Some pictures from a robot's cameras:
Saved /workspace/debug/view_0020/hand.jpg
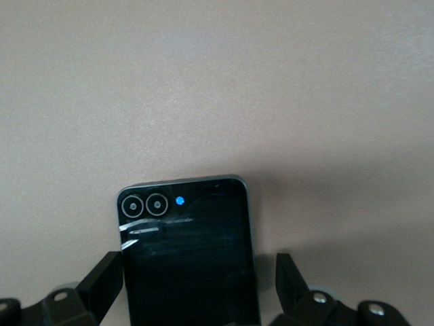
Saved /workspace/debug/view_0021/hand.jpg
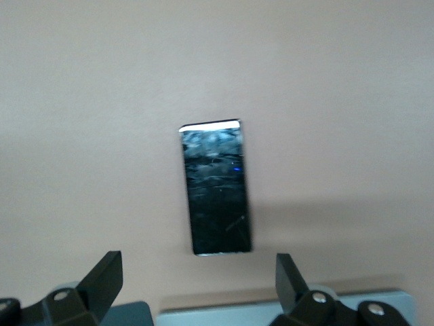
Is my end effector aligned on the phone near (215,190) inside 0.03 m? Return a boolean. true
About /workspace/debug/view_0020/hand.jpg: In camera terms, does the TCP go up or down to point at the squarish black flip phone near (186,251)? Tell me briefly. The answer is up.
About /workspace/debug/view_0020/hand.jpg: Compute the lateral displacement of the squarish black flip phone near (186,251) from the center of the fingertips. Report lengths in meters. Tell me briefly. It comes to 0.006 m to the left.
